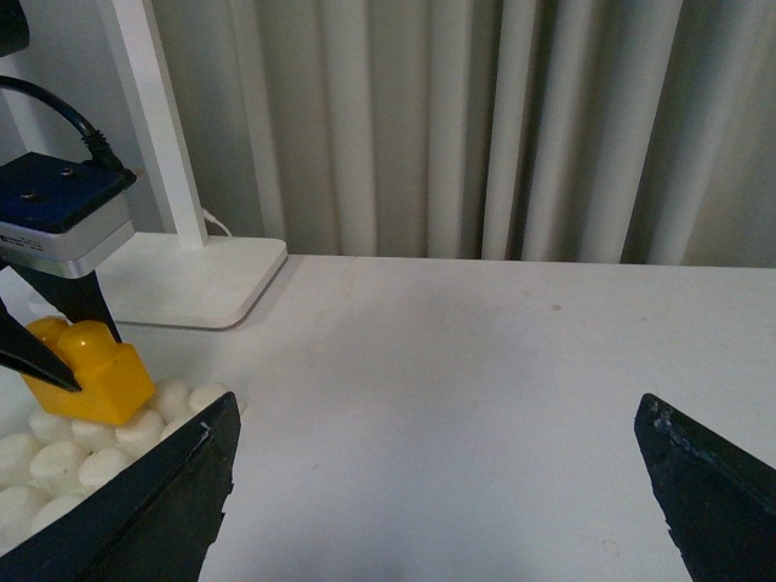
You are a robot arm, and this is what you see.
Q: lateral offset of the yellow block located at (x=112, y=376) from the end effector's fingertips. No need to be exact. left: 15 cm
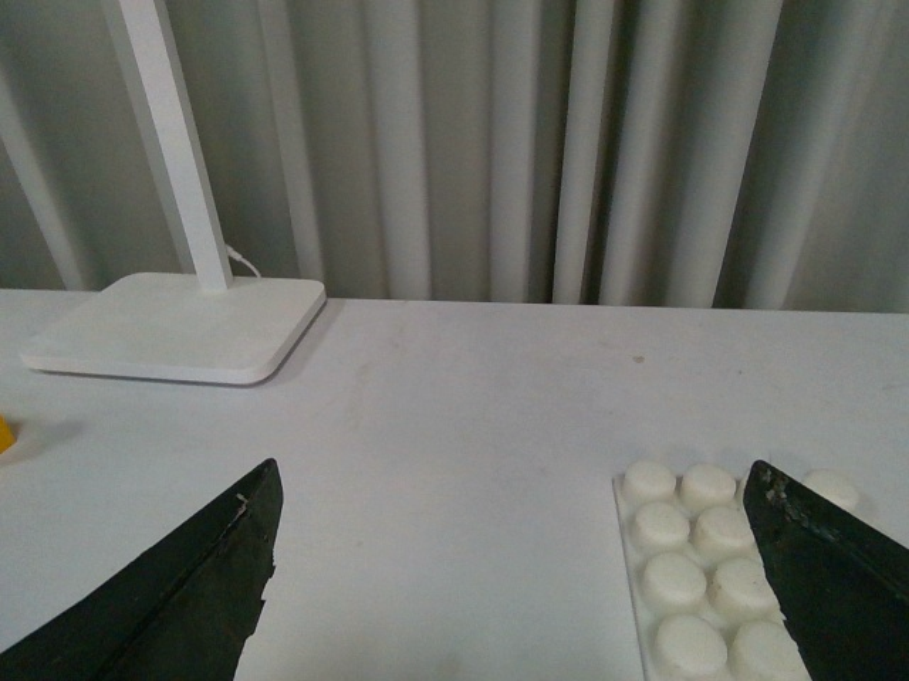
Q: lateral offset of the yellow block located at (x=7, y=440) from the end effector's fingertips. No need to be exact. left: 30 cm
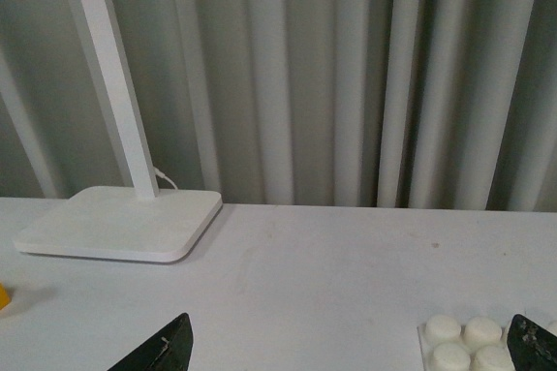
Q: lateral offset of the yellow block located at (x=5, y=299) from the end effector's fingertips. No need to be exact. left: 30 cm
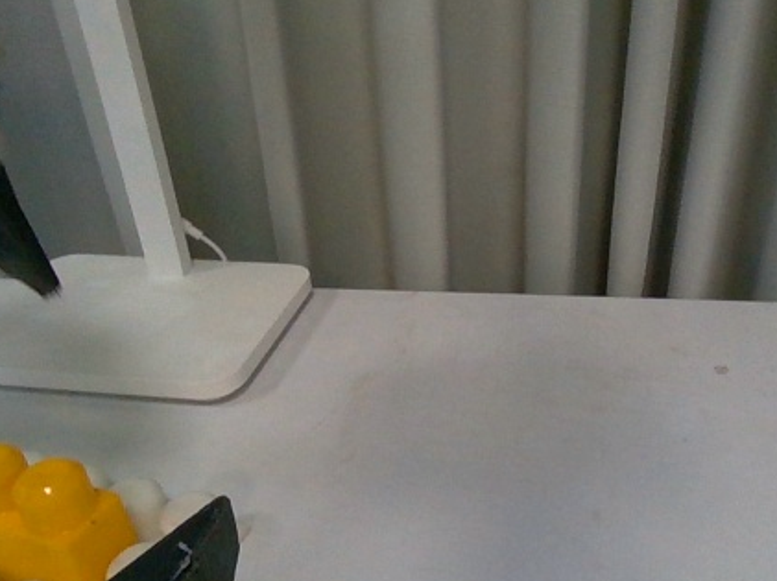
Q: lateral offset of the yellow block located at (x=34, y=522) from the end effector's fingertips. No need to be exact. left: 16 cm
